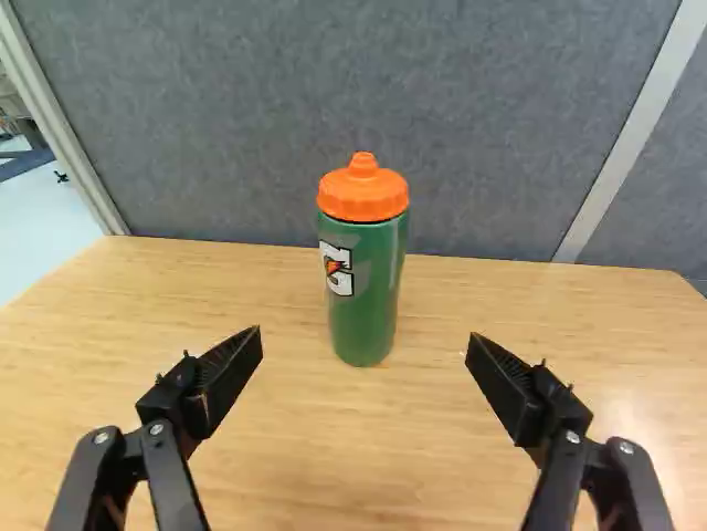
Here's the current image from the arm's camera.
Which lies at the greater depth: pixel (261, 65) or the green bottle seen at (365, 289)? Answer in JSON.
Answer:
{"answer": "pixel (261, 65)"}
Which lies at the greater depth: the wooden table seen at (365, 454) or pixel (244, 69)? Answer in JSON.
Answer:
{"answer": "pixel (244, 69)"}
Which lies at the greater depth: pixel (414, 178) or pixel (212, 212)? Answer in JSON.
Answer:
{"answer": "pixel (212, 212)"}
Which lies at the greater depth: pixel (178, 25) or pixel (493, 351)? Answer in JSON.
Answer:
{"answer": "pixel (178, 25)"}
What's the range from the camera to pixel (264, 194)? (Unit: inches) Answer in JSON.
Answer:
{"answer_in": 17.7}
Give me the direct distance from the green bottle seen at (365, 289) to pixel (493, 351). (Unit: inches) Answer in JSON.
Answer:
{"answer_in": 4.1}
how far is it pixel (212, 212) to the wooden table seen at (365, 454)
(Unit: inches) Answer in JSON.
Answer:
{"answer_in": 18.2}
